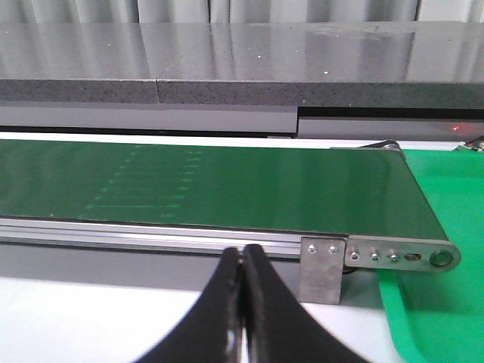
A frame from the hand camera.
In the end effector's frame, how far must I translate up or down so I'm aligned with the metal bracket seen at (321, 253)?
down by 8.9 centimeters
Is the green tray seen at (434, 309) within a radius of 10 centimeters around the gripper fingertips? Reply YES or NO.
NO
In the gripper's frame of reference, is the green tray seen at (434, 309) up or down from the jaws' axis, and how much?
down by 13.8 centimeters
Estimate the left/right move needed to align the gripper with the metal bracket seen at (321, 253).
right by 5.9 centimeters
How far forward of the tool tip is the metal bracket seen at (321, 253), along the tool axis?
around 15.1 centimeters
